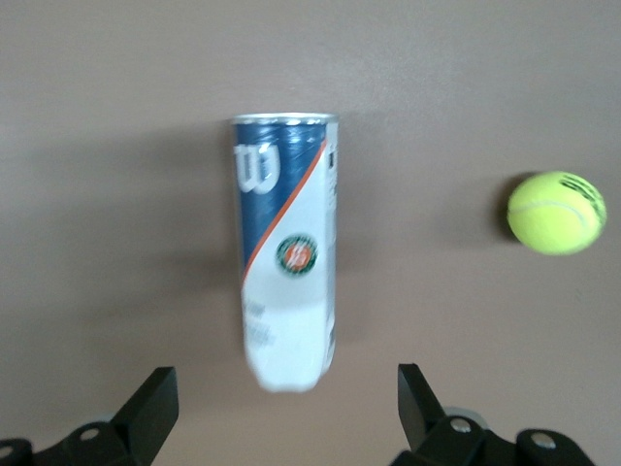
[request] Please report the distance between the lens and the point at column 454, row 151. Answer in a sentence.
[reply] From the viewpoint of this photo, the point at column 454, row 151 is 30.5cm away.
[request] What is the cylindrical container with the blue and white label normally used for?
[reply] Storing tennis balls
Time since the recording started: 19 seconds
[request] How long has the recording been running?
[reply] The recording has been running for 19 seconds.
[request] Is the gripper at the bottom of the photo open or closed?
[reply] The gripper is open.
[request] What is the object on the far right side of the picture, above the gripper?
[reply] It is a tennis ball.
